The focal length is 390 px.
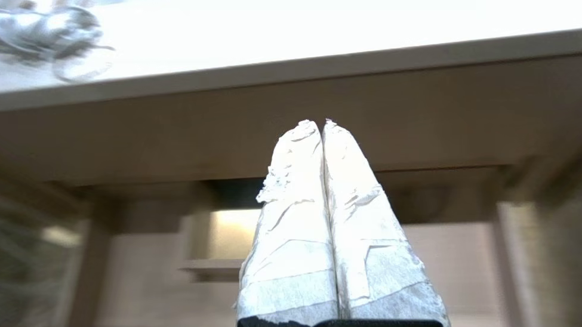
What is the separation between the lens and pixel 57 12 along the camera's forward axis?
0.503 metres

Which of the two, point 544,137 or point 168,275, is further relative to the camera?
point 168,275

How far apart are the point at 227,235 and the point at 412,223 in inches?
18.73

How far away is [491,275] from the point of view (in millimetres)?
840

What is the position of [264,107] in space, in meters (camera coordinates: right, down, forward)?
(-0.037, -0.076, 0.530)

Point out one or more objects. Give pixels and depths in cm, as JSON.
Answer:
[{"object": "vanity panel", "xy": [202, 127], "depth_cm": 59.8}]

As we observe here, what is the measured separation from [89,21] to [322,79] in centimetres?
31.4

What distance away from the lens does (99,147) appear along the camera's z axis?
672 mm

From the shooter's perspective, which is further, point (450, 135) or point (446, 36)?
point (450, 135)

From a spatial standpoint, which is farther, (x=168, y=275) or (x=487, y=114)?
(x=168, y=275)

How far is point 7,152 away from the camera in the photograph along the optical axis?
0.703 metres

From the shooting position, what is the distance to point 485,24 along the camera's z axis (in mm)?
408

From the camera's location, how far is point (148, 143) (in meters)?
0.652

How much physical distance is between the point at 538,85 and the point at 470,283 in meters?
0.517

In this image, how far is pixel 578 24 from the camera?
0.391 meters

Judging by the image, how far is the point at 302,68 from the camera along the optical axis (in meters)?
0.447

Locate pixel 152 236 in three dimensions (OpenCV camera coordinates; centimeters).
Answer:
(-37.4, 19.5, 103.9)

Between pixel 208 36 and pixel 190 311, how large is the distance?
2.308 ft
